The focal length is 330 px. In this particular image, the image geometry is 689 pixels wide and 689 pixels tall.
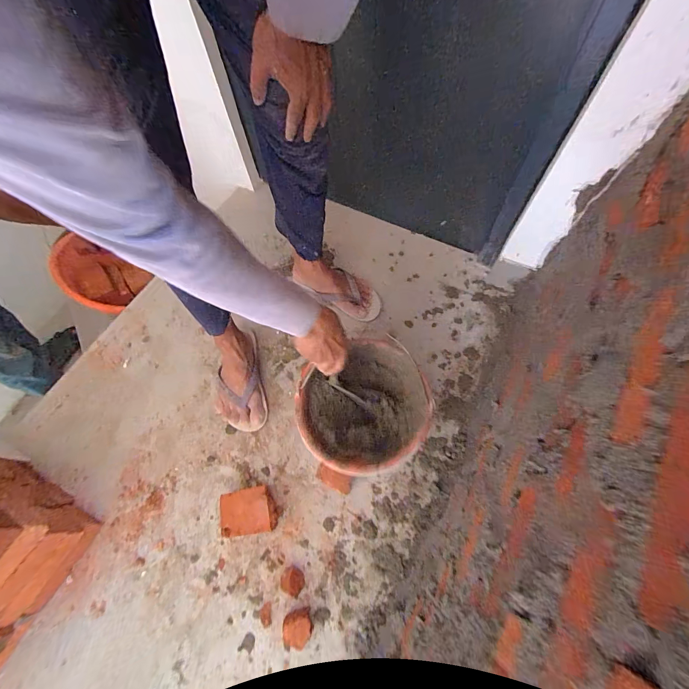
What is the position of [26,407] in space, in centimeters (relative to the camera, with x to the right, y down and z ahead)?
(-123.1, 24.2, 128.5)

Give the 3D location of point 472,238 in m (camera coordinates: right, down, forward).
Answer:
(0.337, -0.278, 0.871)

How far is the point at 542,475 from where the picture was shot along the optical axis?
350 mm

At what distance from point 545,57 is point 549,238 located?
302mm

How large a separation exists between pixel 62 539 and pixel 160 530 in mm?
150

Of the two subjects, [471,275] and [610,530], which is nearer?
[610,530]

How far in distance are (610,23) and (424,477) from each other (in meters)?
0.759

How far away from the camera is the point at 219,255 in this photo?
1.075ft

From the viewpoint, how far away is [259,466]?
2.278ft

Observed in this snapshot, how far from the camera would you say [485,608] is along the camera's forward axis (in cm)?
32.1

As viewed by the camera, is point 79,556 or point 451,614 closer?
point 451,614

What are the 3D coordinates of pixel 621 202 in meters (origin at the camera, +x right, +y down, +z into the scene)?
(0.414, -0.212, 0.496)

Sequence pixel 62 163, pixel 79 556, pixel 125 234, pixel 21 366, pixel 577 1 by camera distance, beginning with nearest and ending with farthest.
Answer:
pixel 62 163, pixel 125 234, pixel 577 1, pixel 79 556, pixel 21 366

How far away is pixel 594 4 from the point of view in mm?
444

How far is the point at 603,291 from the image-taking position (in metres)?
0.419

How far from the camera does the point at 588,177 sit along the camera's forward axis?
563 millimetres

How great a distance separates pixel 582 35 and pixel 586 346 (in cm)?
45.3

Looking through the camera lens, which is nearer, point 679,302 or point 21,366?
point 679,302

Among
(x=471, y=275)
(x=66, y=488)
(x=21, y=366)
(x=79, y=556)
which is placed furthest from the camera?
(x=21, y=366)

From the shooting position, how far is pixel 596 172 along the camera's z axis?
1.802 feet

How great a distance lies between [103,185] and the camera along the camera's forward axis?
213 mm

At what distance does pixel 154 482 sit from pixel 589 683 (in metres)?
0.727

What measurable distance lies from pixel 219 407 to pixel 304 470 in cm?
23.2
